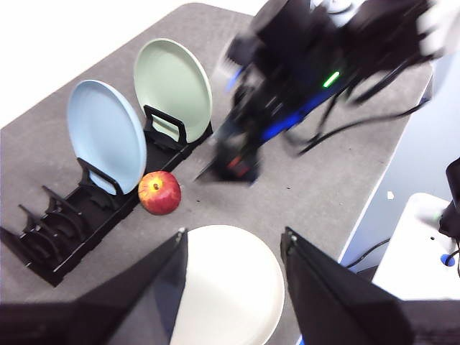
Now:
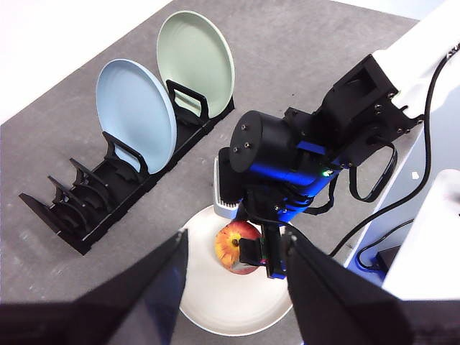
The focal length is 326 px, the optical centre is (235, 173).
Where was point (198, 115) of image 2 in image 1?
[176, 140]
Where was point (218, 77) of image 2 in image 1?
[195, 103]
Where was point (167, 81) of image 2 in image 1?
[145, 106]
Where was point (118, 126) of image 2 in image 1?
[90, 149]
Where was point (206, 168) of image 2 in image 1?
[184, 193]
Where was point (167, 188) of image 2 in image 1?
[144, 215]
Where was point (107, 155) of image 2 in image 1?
[81, 181]
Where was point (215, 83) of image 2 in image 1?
[193, 109]
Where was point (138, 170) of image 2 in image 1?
[113, 197]
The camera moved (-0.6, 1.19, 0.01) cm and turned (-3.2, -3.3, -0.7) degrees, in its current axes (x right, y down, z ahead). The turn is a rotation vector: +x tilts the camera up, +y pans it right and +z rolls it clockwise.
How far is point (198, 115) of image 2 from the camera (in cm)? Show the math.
In image 1: (176, 140)
Lens distortion: small
With the camera's turn undone = (176, 140) rotated by (3.2, 3.3, 0.7) degrees = (195, 121)
Shift in y = 121 - 115 = 6 px, too small to triangulate
Depth by eye ~ 66.7 cm
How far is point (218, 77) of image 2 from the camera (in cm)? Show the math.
In image 1: (195, 103)
Lens distortion: small
With the camera's turn undone = (195, 103) rotated by (3.2, 3.3, 0.7) degrees = (215, 84)
Shift in y = 84 - 77 = 7 px, too small to triangulate
Depth by eye ~ 62.5 cm
